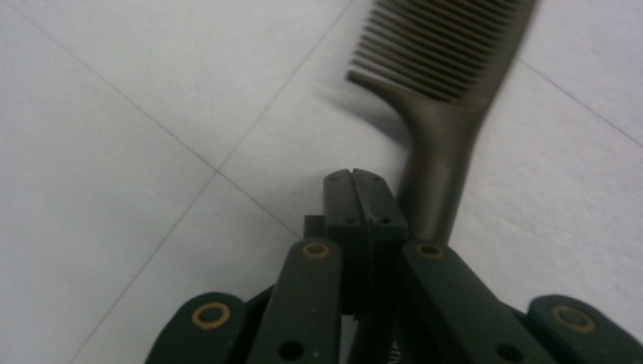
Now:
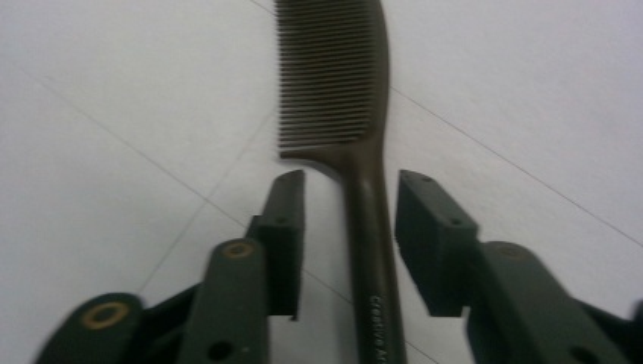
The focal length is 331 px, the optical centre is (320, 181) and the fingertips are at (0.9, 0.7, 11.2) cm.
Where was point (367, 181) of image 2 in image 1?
[444, 160]
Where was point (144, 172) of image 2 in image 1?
[140, 130]
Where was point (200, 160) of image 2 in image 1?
[210, 117]
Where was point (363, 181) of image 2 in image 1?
[437, 159]
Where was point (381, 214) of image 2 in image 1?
[451, 197]
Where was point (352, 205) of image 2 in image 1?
[412, 173]
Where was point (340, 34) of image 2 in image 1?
out of view
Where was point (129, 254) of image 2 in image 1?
[123, 232]
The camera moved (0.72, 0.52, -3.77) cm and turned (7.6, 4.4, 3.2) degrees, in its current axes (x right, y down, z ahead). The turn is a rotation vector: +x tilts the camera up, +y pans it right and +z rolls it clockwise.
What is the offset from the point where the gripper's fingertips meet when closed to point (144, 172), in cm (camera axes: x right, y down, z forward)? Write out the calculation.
Same point in image 1: (140, 130)
Lens distortion: small
Without the rotation = (140, 130) rotated by (-7.6, -4.4, -3.2) degrees = (106, 184)
Shift in x = 106 − 144 = -38 px
Pixels from centre = 106 − 320 = -214 px
Depth = (focal length × move right − pixels from centre × move ahead) ÷ shift = (331 × 0.72 − (-214) × (-3.77)) ÷ (-38) = (238.32 − 806.78) ÷ (-38) = -568.46 ÷ (-38) = 15.0 cm
Right of the camera = (x − centre x) × depth ÷ focal length = (144 − 320) × 15.0 ÷ 331 = -8.0 cm
Down from the camera = (y − centre y) × depth ÷ focal length = (172 − 181) × 15.0 ÷ 331 = -0.4 cm
Offset = (right, down, depth) − fingertips = (-8.0, -0.4, 15.0) − (0.9, 0.7, 11.2) = (-8.9, -1.1, 3.8) cm
If I closed now, would that point be between the fingertips? no
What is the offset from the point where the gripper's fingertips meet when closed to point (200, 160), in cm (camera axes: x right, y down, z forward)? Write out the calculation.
Same point in image 1: (210, 117)
Lens distortion: small
Without the rotation = (210, 117) rotated by (-7.6, -4.4, -3.2) degrees = (181, 167)
Shift in x = 181 − 200 = -19 px
Pixels from centre = 181 − 320 = -139 px
Depth = (focal length × move right − pixels from centre × move ahead) ÷ shift = (331 × 0.72 − (-139) × (-3.77)) ÷ (-19) = (238.32 − 524.03) ÷ (-19) = -285.71 ÷ (-19) = 15.0 cm
Right of the camera = (x − centre x) × depth ÷ focal length = (200 − 320) × 15.0 ÷ 331 = -5.4 cm
Down from the camera = (y − centre y) × depth ÷ focal length = (160 − 181) × 15.0 ÷ 331 = -1.0 cm
Offset = (right, down, depth) − fingertips = (-5.4, -1.0, 15.0) − (0.9, 0.7, 11.2) = (-6.3, -1.7, 3.8) cm
If I closed now, would that point be between the fingertips? no
